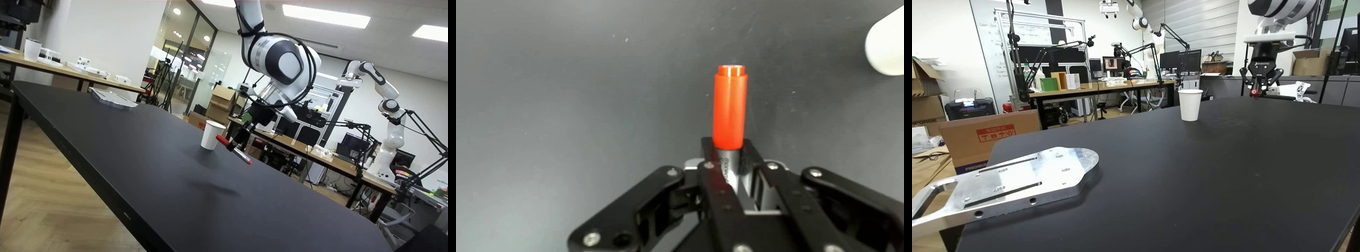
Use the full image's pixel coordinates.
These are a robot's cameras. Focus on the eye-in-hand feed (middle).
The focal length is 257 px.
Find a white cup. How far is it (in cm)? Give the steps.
Location: (888, 45)
Edges: (884, 18), (884, 74)
Apparent size = 74 - 18 = 56 px
Actual size ~ 5.5 cm
Distance = focal length * actual size / apparent size = 257 * 5.5 / 56 = 25.2 cm
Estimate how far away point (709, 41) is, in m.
0.253
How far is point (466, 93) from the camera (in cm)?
24.2
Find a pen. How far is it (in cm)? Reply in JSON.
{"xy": [730, 108], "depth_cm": 14.9}
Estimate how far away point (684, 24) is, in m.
0.251
